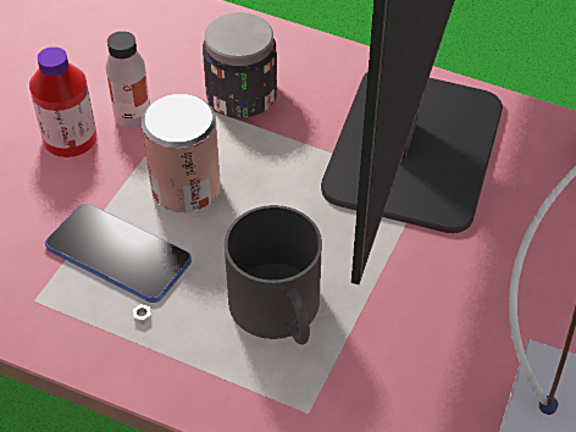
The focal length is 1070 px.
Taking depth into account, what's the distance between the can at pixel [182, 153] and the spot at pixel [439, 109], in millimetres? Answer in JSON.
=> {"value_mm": 329}
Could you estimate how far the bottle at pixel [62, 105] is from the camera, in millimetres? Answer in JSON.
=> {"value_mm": 1140}
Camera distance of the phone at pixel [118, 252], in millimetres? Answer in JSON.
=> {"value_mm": 1109}
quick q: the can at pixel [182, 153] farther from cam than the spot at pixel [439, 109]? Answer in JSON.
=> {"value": false}
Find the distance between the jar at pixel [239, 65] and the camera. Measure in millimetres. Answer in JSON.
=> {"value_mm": 1173}
